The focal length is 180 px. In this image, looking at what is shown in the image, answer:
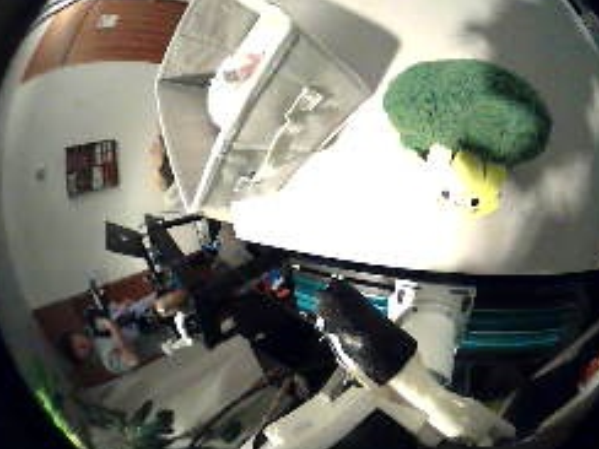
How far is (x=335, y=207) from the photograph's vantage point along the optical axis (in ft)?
0.874

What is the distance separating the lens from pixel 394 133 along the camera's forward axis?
0.609 ft

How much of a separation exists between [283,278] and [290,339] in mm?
640

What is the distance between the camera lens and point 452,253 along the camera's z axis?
0.588 ft

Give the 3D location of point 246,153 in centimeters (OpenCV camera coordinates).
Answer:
(-5.2, -6.8, 16.8)

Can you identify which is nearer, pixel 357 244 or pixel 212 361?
pixel 357 244

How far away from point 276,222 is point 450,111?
314 mm

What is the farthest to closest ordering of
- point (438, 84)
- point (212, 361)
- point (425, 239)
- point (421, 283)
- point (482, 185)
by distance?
1. point (212, 361)
2. point (421, 283)
3. point (425, 239)
4. point (482, 185)
5. point (438, 84)

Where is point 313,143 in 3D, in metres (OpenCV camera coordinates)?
(0.017, -0.106, 0.227)

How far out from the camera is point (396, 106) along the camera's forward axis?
0.109 meters

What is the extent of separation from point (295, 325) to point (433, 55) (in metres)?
1.803

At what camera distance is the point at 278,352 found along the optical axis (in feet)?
4.057

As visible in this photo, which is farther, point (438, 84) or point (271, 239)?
point (271, 239)

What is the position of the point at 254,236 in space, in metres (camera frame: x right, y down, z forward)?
(-0.102, 0.028, 0.412)

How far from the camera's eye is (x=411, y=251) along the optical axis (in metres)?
0.213

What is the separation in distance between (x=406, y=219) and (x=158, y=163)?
996 millimetres

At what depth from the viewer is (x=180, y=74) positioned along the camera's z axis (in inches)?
10.63

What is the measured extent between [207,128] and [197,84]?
0.158 meters

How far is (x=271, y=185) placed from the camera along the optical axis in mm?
280

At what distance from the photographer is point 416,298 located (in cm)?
25.1

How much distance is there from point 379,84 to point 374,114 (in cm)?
4.0

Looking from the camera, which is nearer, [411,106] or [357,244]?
[411,106]

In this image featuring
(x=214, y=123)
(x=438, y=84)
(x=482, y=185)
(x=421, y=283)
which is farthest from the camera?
(x=214, y=123)
